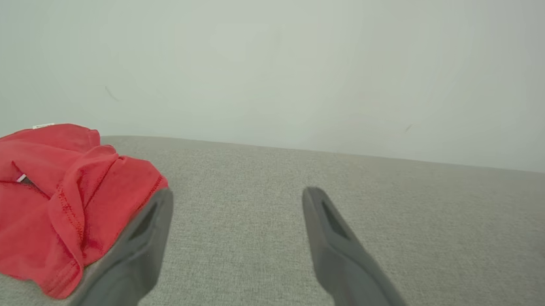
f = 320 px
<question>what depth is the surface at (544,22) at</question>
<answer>0.571 meters.</answer>
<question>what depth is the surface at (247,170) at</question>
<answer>0.381 meters.</answer>
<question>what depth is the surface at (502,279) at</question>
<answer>0.259 meters.</answer>
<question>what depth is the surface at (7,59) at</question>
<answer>0.575 meters.</answer>
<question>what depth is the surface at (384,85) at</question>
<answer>0.605 meters.</answer>
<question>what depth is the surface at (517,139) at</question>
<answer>0.644 meters.</answer>
